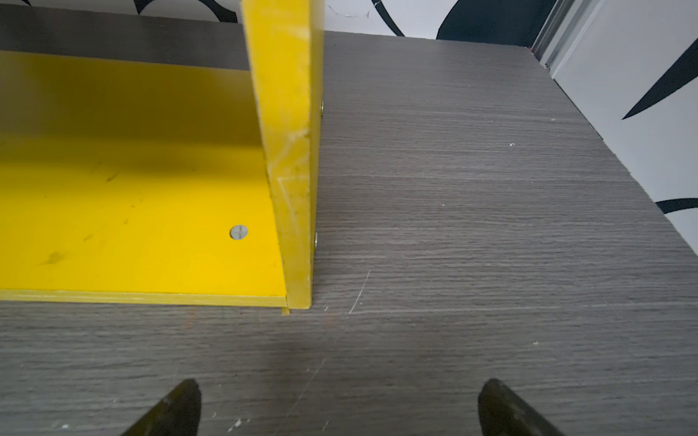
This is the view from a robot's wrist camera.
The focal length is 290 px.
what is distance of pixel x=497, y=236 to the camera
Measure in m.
0.195 m
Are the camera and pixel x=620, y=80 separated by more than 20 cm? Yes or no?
yes
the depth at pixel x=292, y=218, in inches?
3.7 in
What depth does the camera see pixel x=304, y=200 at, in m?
0.087 m
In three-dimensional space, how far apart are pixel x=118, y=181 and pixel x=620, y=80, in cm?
48.6 cm
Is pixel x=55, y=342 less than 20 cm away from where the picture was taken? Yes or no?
yes
